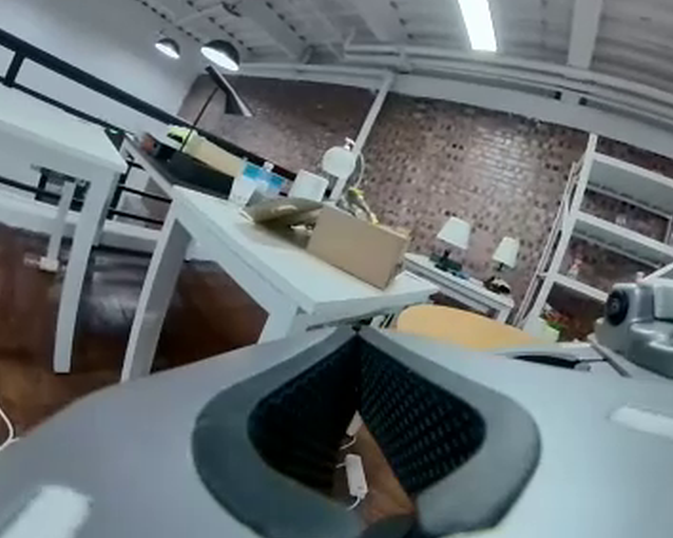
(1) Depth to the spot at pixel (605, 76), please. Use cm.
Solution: I'd estimate 127.4 centimeters.
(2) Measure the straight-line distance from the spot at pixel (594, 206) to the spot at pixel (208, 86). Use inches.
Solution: The distance is about 255.3 inches.
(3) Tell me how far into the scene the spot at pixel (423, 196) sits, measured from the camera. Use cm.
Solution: I'd say 263.9 centimeters.
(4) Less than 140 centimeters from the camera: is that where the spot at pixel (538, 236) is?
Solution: No.
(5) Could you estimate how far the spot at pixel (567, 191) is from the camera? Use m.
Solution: The spot at pixel (567, 191) sits about 1.892 meters away.
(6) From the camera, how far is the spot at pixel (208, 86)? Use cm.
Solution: Estimated at 476.0 centimeters.
